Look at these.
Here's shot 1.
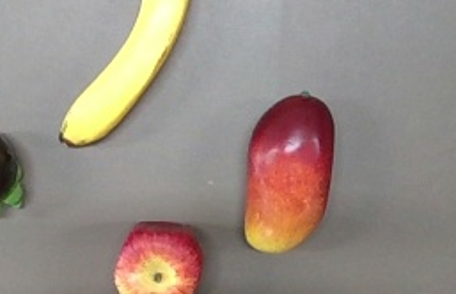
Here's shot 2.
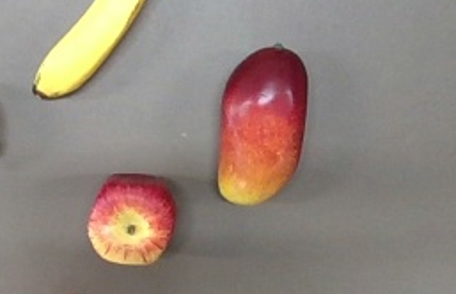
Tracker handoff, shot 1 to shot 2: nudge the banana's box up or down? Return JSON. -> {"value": "up"}
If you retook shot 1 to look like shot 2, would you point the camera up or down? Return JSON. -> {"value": "down"}
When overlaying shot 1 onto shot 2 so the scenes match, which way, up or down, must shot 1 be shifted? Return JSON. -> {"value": "up"}
